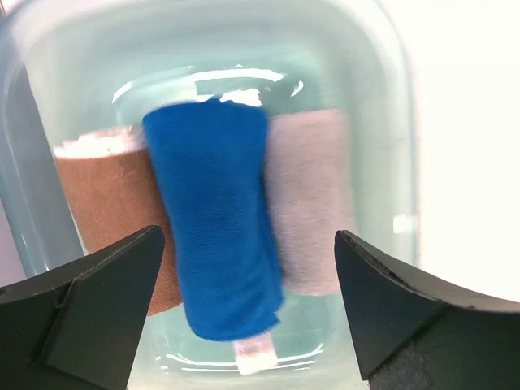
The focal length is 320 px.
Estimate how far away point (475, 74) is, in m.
0.236
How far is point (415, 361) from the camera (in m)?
0.072
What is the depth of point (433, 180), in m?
0.260
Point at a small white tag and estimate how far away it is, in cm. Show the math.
Location: (253, 355)
Endpoints: (250, 338), (259, 370)
Apparent size = sqrt((259 - 250)^2 + (370 - 338)^2) = 33 px
Real size: about 2.2 cm
Depth = focal length * real size / apparent size = 320 * 2.2 / 33 = 21.3 cm
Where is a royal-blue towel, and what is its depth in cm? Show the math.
Location: (215, 215)
Endpoints: (201, 102), (248, 337)
Apparent size = sqrt((248 - 201)^2 + (337 - 102)^2) = 240 px
Real size: about 15.8 cm
Depth = focal length * real size / apparent size = 320 * 15.8 / 240 = 21.1 cm
